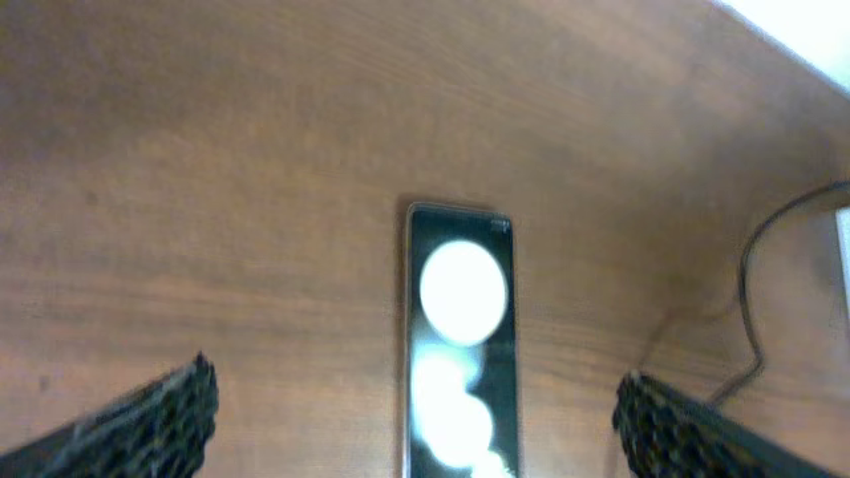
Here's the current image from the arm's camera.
**Question:** What's the remaining forward stroke to the phone at (461,396)? Round it.
**Answer:** It's 0.11 m.

**Question:** Within 0.05 m, is the end effector aimed at the phone at (461,396)? Return a boolean.
**Answer:** false

